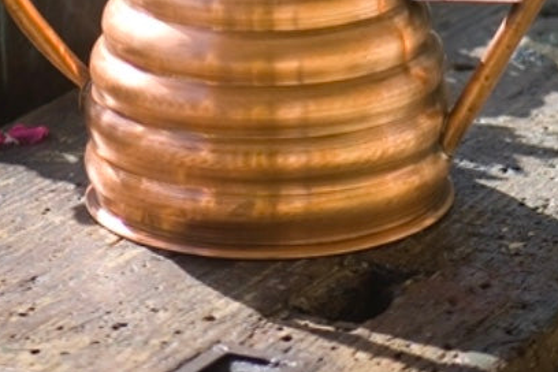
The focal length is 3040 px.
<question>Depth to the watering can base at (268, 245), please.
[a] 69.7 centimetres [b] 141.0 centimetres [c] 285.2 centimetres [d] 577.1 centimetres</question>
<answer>[b] 141.0 centimetres</answer>
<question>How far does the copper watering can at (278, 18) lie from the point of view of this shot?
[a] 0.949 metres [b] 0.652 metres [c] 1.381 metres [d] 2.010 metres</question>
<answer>[c] 1.381 metres</answer>
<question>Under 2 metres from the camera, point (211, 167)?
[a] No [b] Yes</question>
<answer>[b] Yes</answer>
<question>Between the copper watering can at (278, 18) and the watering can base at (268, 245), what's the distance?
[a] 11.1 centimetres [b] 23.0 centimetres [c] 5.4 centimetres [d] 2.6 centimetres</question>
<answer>[a] 11.1 centimetres</answer>
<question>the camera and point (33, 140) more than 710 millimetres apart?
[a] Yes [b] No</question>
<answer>[a] Yes</answer>
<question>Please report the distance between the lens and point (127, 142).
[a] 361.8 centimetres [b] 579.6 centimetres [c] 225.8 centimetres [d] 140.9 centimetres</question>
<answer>[d] 140.9 centimetres</answer>
